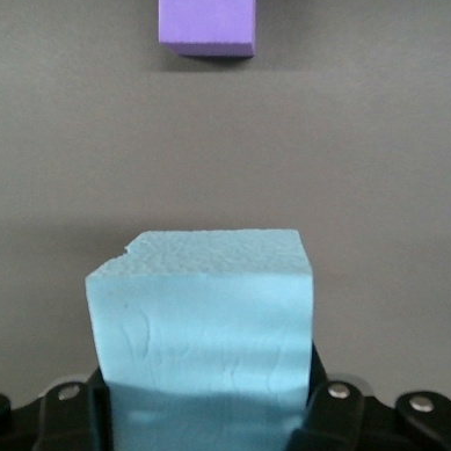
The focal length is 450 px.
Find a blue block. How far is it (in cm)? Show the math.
Location: (202, 313)
Opposite edges: (98, 355), (310, 350)
Apparent span = √((310 − 98)² + (355 − 350)²) = 212 px
Physical span ≈ 5.7 cm
Distance from the camera = focal length × physical span ÷ apparent span = 450 × 5.7 ÷ 212 = 12.1 cm
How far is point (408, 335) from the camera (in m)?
0.373
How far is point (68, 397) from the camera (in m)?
0.113
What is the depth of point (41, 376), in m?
0.402
